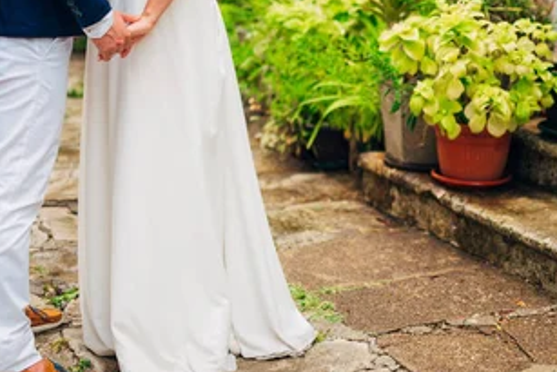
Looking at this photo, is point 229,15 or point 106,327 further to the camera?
point 229,15

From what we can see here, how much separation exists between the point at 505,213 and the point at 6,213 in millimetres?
2003

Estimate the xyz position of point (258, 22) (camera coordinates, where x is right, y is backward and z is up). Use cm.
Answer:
(-10, -682, 81)

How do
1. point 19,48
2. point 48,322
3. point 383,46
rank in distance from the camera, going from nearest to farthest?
point 19,48
point 48,322
point 383,46

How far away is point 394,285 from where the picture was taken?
4737mm

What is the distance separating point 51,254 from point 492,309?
164cm

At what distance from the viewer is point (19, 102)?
372 centimetres

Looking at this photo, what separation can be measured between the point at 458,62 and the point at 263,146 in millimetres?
1553

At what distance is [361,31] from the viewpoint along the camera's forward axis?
6078 mm

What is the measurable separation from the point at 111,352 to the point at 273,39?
8.52 ft

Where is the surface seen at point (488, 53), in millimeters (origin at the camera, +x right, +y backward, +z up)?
(779, -5063, 490)

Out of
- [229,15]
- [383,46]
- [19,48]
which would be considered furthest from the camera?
[229,15]

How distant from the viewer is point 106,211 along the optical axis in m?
4.10

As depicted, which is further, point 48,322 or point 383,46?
point 383,46

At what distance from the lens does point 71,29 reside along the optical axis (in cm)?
375

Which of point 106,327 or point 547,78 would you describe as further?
point 547,78

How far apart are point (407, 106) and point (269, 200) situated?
2.47 feet

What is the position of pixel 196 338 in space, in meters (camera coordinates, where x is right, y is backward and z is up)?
(-0.24, -4.05, -0.45)

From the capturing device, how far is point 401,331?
14.2 feet

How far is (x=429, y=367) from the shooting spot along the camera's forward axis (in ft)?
13.4

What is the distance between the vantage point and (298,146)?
6.23 metres

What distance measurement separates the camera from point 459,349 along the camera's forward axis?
4204 millimetres

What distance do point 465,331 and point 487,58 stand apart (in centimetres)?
118
